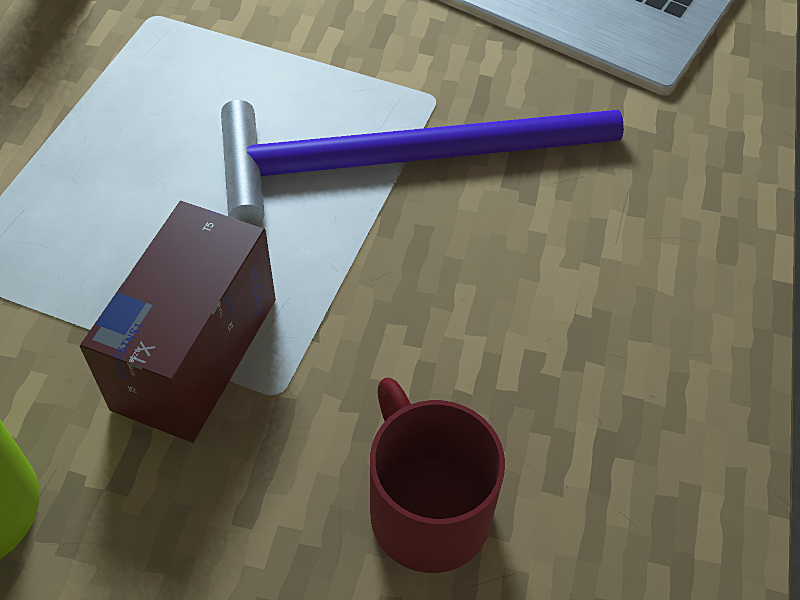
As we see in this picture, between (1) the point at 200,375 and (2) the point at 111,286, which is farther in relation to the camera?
(2) the point at 111,286

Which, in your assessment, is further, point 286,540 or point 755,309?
point 755,309

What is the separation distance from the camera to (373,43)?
862mm

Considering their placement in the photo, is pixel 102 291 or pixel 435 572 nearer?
pixel 435 572

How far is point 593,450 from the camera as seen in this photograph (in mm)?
642

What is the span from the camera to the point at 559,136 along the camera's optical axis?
0.775 meters

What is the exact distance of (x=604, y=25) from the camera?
0.865 meters

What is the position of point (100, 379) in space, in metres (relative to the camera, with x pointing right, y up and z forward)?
(-0.187, -0.050, 0.610)

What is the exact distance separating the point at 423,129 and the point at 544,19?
0.614ft

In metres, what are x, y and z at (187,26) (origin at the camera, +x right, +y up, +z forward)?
(-0.189, 0.243, 0.868)

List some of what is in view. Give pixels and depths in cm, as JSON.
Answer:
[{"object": "mug", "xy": [432, 481], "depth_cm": 62.2}, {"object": "hammer", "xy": [387, 147], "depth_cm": 75.9}]

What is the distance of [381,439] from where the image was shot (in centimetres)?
56.3

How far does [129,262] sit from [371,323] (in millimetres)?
186

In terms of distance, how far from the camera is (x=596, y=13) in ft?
2.866

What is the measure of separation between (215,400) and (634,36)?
49.0 centimetres

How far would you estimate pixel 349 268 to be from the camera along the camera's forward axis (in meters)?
0.720

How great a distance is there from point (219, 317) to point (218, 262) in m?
0.036

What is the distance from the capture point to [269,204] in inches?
29.66
